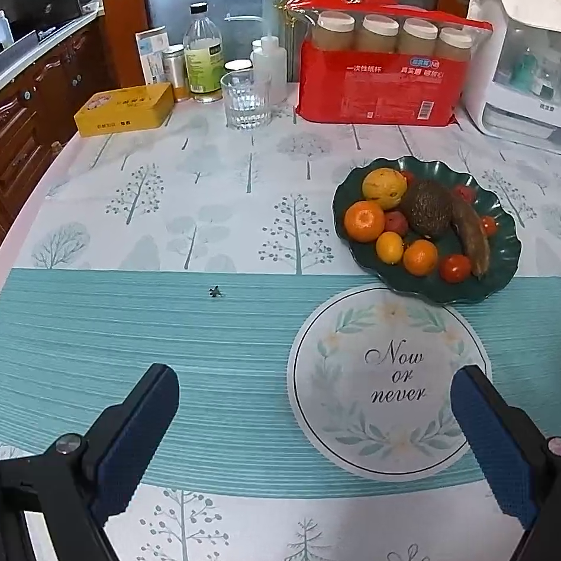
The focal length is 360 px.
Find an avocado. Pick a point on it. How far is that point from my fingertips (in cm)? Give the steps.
Where the fingertips would meet: at (309, 365), depth ≈ 13.1 cm
Avocado: at (425, 204), depth ≈ 39.4 cm
Ahead = object depth − fingertip depth = 39.4 − 13.1 = 26.3 cm
Right of the fingertips ≈ 13.1 cm
Down from the fingertips ≈ -10.9 cm
Distance = √(ahead² + right² + down²) = √(26.3² + 13.1² + (-10.9)²) = 31.3 cm
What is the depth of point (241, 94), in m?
0.528
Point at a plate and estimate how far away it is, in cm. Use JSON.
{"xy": [505, 244], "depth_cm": 41.1}
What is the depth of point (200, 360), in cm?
33.1
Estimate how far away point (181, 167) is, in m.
0.506
